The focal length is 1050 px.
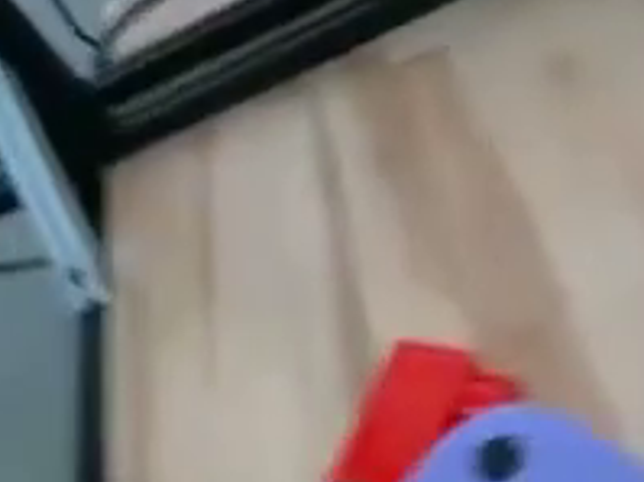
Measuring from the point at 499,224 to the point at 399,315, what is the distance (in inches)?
2.51

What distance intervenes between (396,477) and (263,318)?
15.4 centimetres

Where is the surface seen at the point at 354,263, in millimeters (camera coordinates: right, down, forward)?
(17, 12, 521)

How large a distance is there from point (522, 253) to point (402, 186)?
88 millimetres

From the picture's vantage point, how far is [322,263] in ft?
1.747

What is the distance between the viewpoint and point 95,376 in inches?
21.89

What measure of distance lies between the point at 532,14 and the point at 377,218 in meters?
0.147

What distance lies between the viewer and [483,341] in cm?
45.5

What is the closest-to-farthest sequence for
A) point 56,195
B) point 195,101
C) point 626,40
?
point 626,40, point 56,195, point 195,101

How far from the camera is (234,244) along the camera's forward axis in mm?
572

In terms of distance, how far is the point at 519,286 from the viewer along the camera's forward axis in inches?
18.24

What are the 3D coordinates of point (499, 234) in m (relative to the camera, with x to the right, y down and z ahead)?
(0.084, -0.003, 0.488)

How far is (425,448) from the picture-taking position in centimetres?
39.4

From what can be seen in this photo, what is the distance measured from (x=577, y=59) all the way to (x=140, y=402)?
0.280 m

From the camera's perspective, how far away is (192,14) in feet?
2.352

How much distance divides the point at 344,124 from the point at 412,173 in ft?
0.222

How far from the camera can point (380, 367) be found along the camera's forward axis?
1.548 feet

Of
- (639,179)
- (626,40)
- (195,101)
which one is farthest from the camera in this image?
(195,101)

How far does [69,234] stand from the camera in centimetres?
59.6

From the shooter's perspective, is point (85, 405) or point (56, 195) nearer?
point (85, 405)

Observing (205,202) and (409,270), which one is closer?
(409,270)

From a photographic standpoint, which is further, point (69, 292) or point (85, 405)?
point (69, 292)

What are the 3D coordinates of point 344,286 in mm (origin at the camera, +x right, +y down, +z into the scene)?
(12, 22, 514)
